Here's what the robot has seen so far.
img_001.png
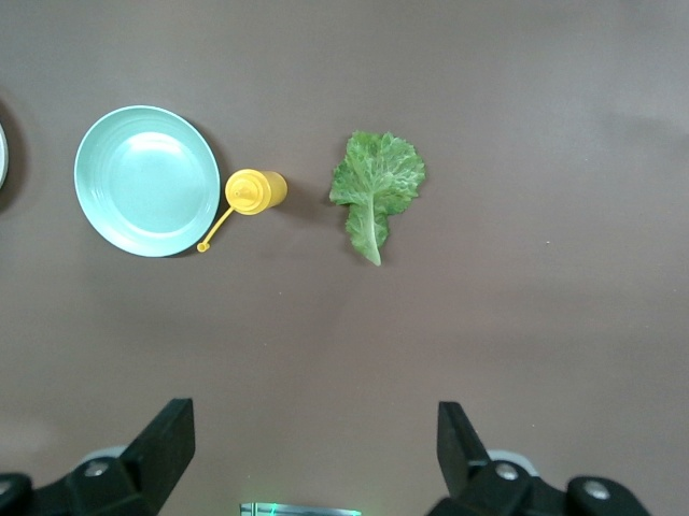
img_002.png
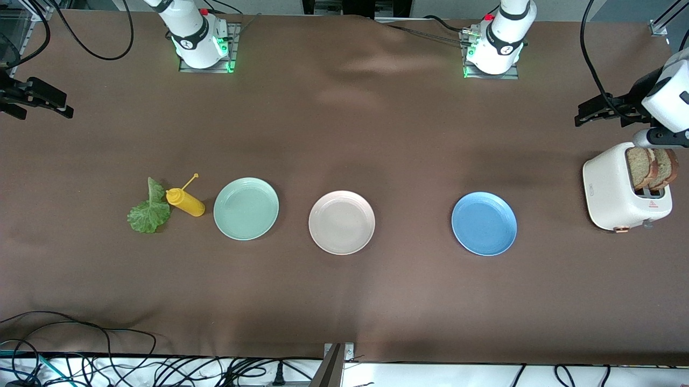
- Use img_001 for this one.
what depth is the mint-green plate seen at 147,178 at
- 0.573 metres
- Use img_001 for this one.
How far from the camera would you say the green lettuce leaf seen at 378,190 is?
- 0.547 metres
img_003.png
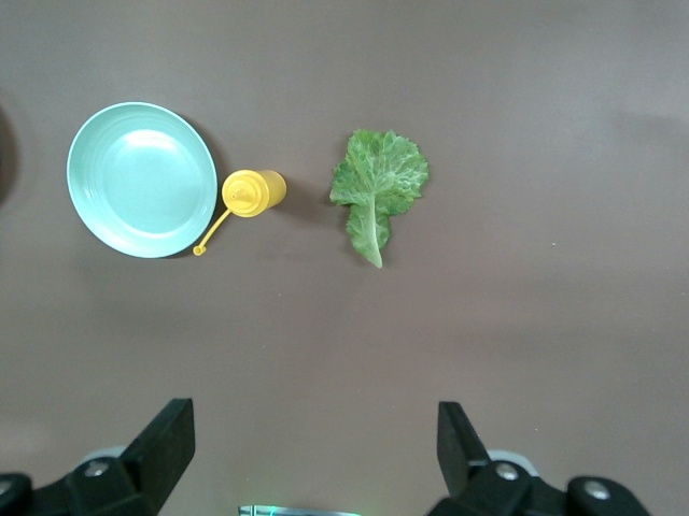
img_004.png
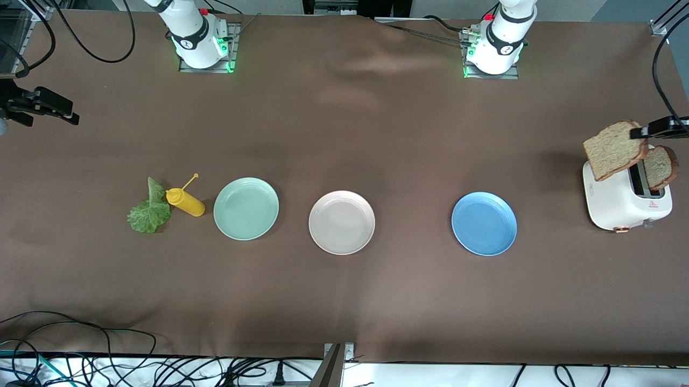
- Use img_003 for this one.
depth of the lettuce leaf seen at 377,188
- 0.531 metres
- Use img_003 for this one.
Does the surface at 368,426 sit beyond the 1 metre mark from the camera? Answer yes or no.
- no
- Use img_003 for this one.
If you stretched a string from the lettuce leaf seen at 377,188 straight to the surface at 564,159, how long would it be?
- 0.245 metres
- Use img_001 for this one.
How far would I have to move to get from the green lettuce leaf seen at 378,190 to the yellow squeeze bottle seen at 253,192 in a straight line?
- 0.184 metres
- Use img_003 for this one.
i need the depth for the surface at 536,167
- 0.538 metres
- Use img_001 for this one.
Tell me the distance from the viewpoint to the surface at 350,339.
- 0.613 metres
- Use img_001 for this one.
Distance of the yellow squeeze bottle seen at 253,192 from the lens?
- 0.425 metres
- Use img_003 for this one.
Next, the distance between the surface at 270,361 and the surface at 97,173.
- 0.351 metres
